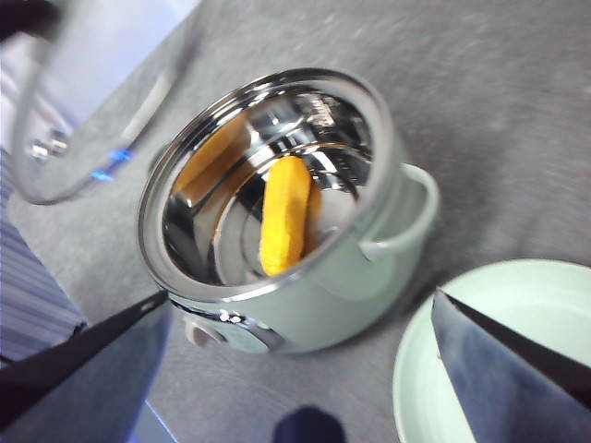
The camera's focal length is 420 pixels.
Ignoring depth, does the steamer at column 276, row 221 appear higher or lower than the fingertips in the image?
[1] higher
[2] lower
[1]
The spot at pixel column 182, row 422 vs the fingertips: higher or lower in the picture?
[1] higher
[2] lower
[2]
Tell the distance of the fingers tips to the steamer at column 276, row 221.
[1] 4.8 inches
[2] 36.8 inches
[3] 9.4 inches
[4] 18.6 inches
[3]
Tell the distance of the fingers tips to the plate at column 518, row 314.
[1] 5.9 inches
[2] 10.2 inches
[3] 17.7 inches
[2]
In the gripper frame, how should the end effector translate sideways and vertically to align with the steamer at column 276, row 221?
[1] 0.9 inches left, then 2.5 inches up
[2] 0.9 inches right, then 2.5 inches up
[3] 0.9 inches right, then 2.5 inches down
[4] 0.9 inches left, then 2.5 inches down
[4]
